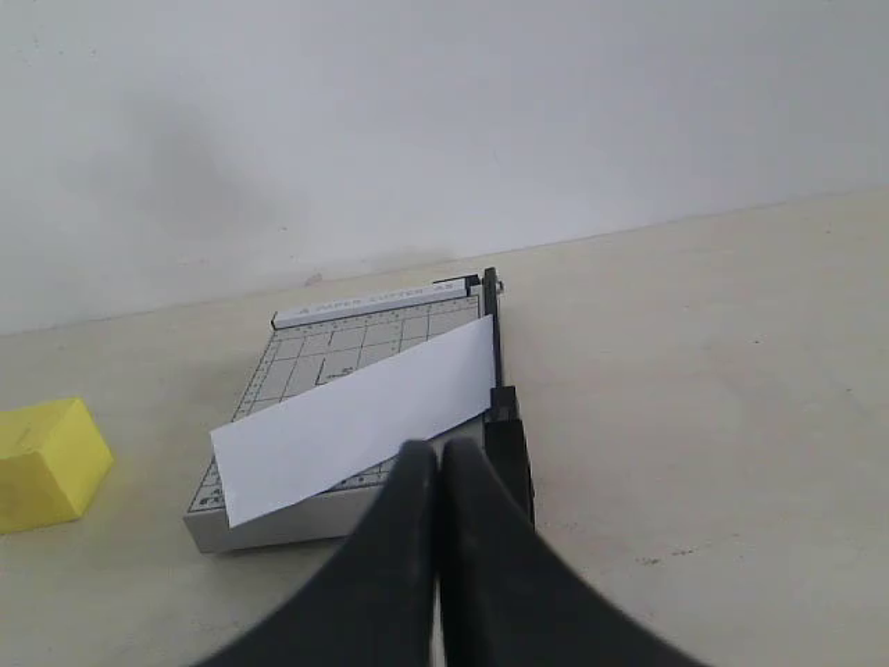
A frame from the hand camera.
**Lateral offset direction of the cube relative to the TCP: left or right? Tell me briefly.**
Left, as far as I can tell.

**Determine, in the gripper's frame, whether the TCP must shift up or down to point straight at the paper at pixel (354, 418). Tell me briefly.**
Shift down.

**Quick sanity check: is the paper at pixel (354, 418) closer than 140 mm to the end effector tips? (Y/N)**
N

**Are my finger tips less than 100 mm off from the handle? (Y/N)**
N

